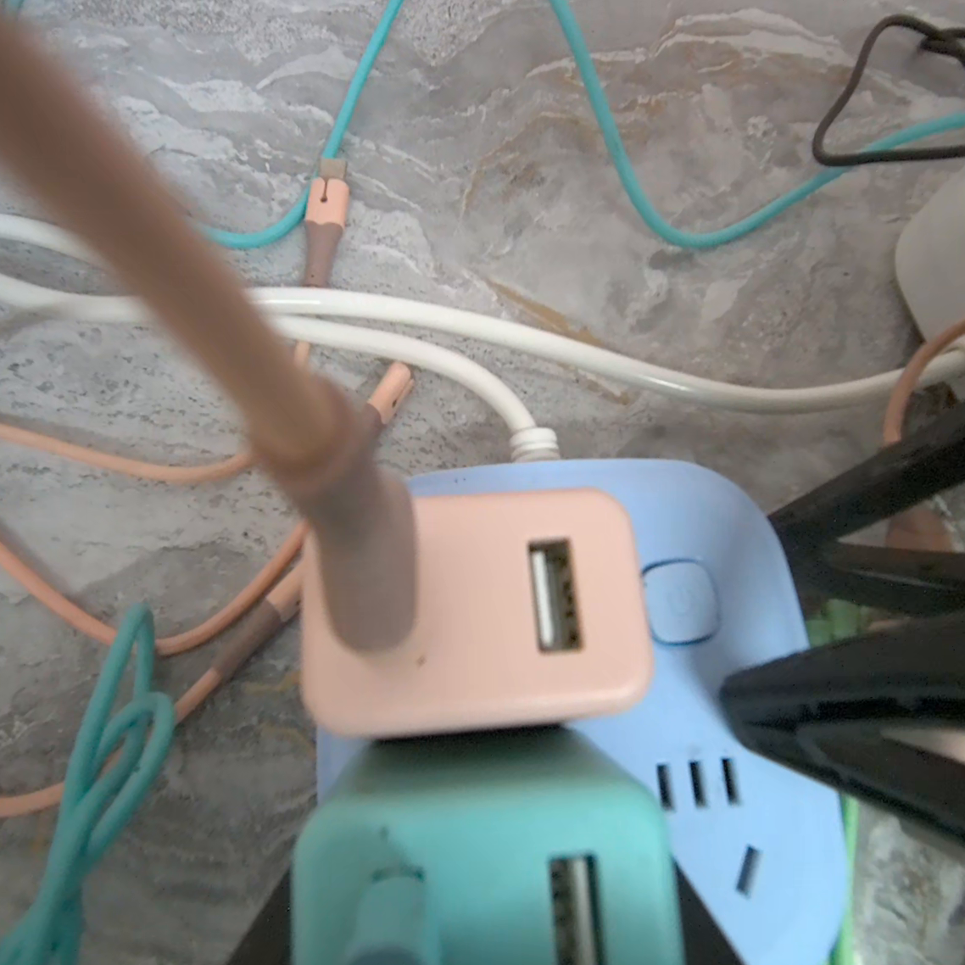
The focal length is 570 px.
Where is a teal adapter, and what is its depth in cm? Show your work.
Pixel: (480, 867)
Endpoints: (292, 868), (673, 868)
Apparent size = 673 − 292 = 381 px
Physical size ≈ 3.9 cm
Depth = focal length × physical size ÷ apparent size = 570 × 3.9 ÷ 381 = 5.8 cm
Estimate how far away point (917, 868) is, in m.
0.13
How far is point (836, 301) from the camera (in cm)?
17.2
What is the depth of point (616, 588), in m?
0.07
